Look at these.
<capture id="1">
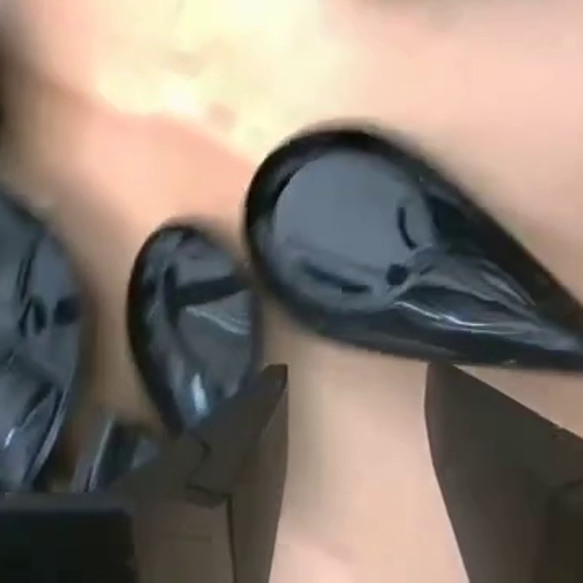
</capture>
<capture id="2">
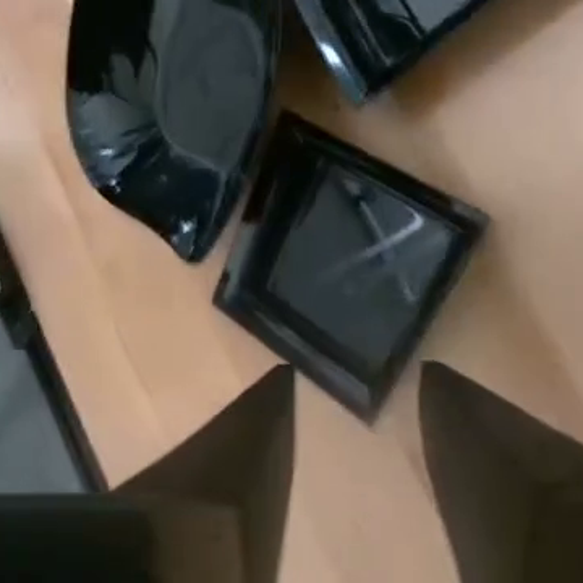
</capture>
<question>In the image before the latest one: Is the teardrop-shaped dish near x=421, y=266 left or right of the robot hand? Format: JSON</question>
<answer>{"value": "right"}</answer>
